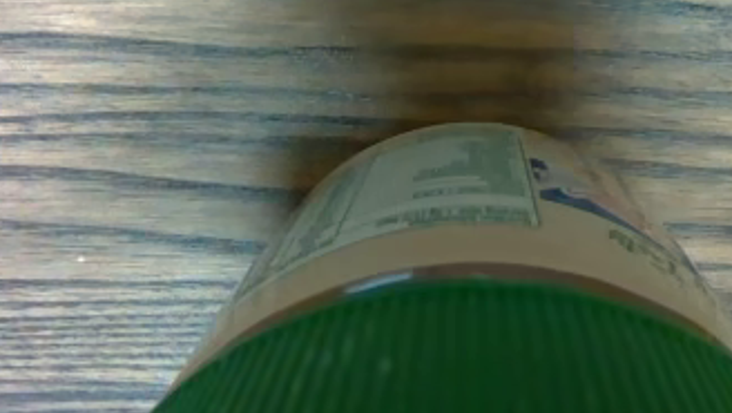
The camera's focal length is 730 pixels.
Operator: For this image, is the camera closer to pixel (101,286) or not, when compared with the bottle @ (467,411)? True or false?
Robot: false
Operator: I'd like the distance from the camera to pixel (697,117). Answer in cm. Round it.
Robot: 11 cm
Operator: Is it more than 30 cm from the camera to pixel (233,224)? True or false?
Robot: false
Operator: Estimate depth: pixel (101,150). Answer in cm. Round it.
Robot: 12 cm
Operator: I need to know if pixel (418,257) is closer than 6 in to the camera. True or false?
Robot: true
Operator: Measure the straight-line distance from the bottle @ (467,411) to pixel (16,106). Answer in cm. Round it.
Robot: 10 cm
